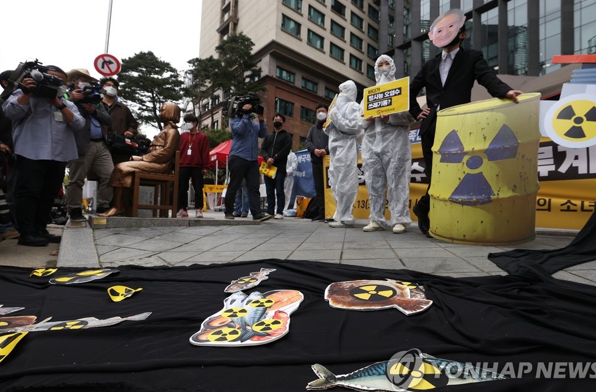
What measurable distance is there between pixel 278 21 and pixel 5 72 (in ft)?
90.7

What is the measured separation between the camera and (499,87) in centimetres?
296

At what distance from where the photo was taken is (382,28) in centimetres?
3442

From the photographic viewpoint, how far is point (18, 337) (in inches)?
44.9

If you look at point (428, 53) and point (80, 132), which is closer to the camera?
point (80, 132)

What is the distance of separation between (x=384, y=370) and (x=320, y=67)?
32780 mm

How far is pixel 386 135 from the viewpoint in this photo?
4.07 metres

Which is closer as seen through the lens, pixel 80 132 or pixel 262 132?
pixel 80 132

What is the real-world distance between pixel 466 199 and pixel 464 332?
6.58 feet

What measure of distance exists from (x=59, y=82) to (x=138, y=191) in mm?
1578

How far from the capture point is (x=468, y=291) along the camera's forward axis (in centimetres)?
160

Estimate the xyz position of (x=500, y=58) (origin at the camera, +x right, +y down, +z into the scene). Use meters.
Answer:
(12.87, -8.73, 21.67)

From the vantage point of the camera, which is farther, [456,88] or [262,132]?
[262,132]

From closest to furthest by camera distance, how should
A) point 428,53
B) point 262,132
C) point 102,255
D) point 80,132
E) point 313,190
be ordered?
point 102,255, point 80,132, point 262,132, point 313,190, point 428,53

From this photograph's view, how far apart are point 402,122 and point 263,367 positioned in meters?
3.57

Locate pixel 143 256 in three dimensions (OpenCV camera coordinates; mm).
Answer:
(-1343, 529, 2974)

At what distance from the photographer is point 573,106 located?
2.69 m

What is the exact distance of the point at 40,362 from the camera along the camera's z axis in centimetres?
101

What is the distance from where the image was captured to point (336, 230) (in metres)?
4.45

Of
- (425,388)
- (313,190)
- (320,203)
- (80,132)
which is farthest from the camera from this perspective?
(313,190)

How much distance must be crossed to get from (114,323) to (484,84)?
3433mm

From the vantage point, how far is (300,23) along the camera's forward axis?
98.9 feet

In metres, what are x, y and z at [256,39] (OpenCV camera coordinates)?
(-3.60, -13.67, 30.19)
